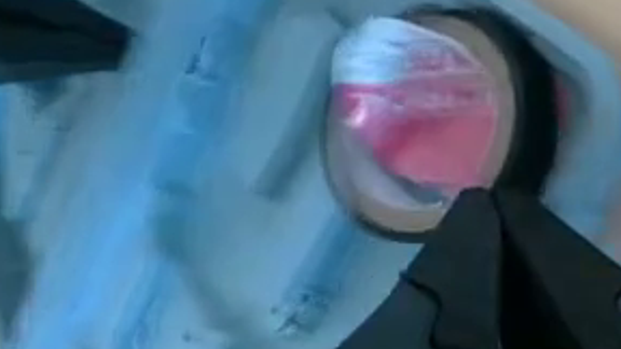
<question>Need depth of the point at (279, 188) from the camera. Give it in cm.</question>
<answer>Around 18.9 centimetres.</answer>
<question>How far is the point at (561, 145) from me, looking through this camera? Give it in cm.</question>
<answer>12.5 centimetres from the camera.</answer>
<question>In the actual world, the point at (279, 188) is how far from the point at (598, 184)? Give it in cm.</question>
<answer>Estimated: 9.2 centimetres.</answer>
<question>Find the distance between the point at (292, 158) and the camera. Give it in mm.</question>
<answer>It's about 185 millimetres away.</answer>
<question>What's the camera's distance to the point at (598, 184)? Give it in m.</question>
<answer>I'd say 0.119 metres.</answer>
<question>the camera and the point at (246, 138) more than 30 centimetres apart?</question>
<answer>No.</answer>
